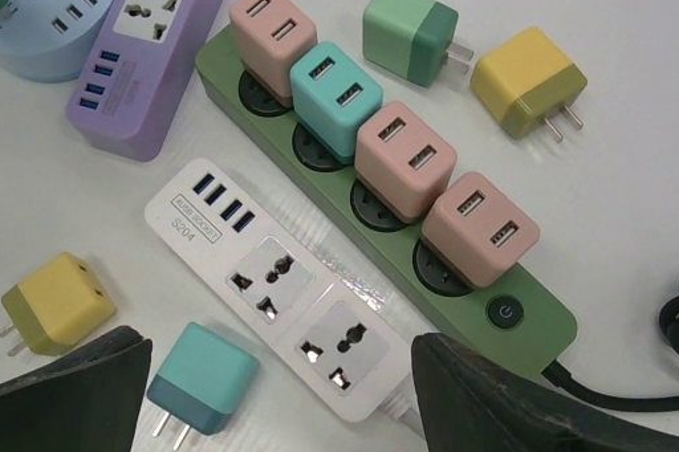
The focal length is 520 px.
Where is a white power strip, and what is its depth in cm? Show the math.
Location: (326, 334)
Edge pixels: (172, 178), (389, 395)
Size in pixels = √((389 - 172)² + (395 - 178)²) = 307 px
Physical size ≈ 15.7 cm
Distance from the camera = focal length × physical size / size in pixels = 520 × 15.7 / 307 = 26.6 cm
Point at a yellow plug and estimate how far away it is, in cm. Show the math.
Location: (59, 302)
Edge pixels: (19, 333), (97, 278)
Size in pixels = √((97 - 19)² + (333 - 278)²) = 95 px
Physical size ≈ 4.9 cm
Distance from the camera = focal length × physical size / size in pixels = 520 × 4.9 / 95 = 26.8 cm
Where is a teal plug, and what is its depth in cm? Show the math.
Location: (200, 385)
Edge pixels: (158, 370), (232, 414)
Size in pixels = √((232 - 158)² + (414 - 370)²) = 86 px
Physical size ≈ 4.3 cm
Distance from the camera = focal length × physical size / size in pixels = 520 × 4.3 / 86 = 26.0 cm
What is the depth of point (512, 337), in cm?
24.2
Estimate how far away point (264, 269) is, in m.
0.262
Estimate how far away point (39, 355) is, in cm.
29.9
